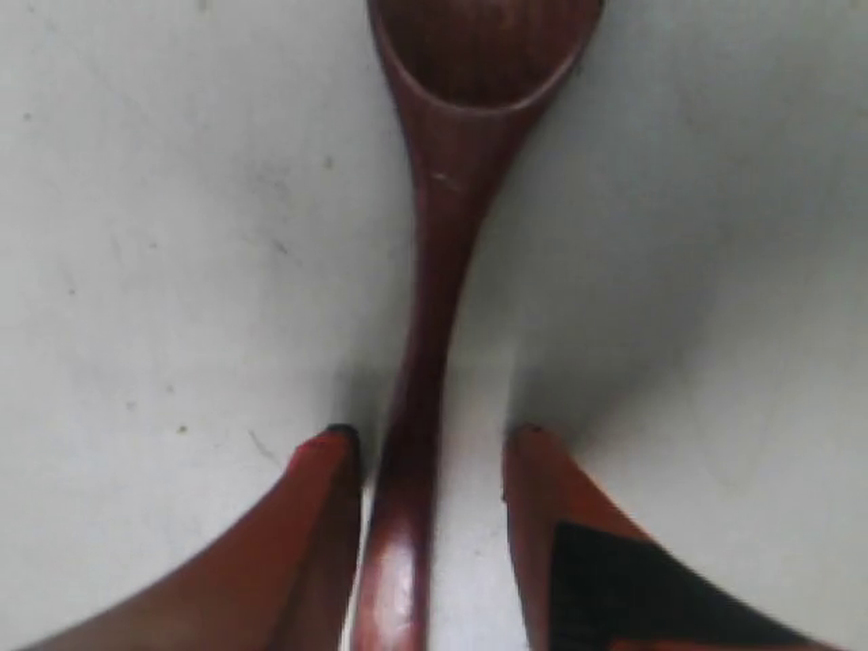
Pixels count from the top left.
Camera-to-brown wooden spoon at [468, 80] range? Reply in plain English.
Its depth is about 103 mm.
